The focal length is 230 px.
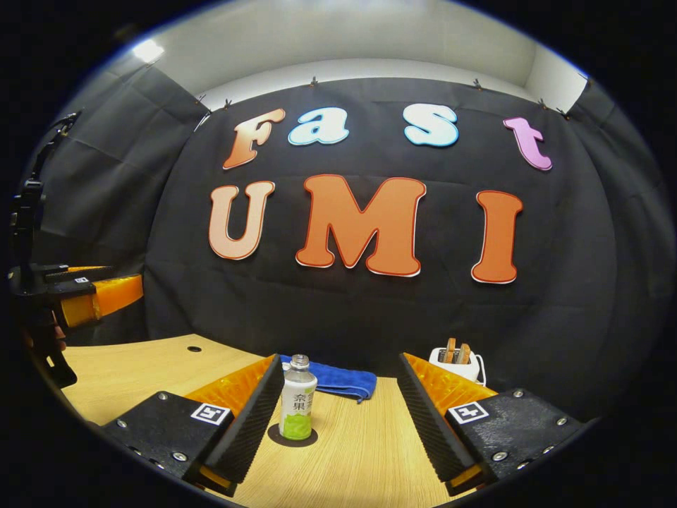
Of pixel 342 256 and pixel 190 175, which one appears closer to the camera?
pixel 342 256

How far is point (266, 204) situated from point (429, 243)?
47.7 cm

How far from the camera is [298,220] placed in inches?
24.08

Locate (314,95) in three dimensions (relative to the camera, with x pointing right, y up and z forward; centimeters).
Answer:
(-9.3, 71.4, 68.1)

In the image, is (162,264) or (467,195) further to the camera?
(162,264)

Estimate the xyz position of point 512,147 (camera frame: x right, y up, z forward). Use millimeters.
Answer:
(539, 380, 466)

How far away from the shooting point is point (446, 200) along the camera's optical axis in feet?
1.688

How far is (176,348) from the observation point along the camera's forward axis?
0.537 metres

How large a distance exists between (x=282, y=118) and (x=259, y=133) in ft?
0.367

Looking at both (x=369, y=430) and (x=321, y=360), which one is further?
(x=321, y=360)

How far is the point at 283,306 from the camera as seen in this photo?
0.606m

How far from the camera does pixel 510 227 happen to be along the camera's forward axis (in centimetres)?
45.6

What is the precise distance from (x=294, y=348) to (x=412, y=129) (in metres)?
0.821

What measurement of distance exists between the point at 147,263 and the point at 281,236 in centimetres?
72.3

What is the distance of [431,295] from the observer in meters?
0.508

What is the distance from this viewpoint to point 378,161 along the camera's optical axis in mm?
576

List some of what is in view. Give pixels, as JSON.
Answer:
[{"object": "coaster", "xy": [293, 444]}]

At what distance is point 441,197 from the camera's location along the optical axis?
51.8 cm
